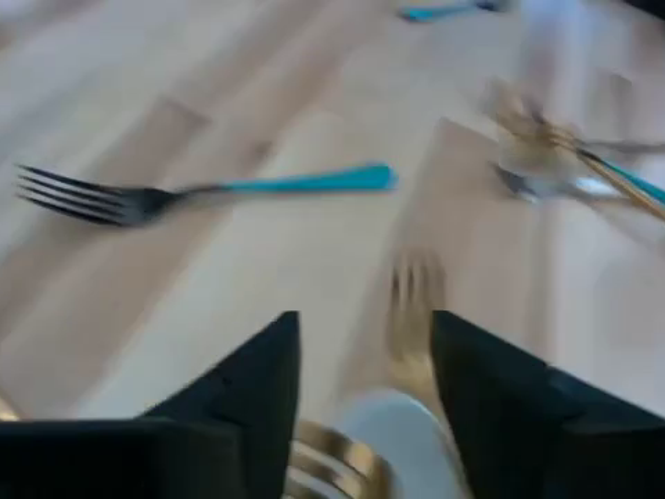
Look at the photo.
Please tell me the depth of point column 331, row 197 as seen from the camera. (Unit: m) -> 0.277 m
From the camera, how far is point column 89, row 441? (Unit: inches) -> 1.4 in
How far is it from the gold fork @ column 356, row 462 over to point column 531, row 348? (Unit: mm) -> 126 mm
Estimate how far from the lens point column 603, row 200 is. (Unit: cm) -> 35.7 cm
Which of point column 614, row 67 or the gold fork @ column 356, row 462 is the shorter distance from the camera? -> The gold fork @ column 356, row 462
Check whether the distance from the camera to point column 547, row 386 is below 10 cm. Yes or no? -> Yes
